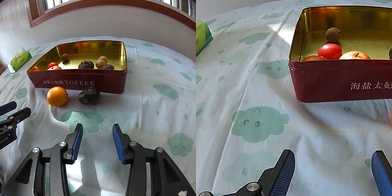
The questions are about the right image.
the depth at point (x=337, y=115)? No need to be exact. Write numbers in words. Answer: Seventeen centimetres
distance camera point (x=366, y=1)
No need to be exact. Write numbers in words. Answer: Forty-two centimetres
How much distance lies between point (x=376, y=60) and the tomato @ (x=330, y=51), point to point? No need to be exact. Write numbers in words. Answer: Seven centimetres
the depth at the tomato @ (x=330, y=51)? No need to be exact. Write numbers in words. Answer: Twenty centimetres
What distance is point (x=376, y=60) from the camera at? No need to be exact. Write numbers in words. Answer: Fourteen centimetres
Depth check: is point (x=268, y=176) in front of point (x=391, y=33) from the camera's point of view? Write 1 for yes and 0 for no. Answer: 1
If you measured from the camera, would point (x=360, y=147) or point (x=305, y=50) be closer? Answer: Point (x=360, y=147)
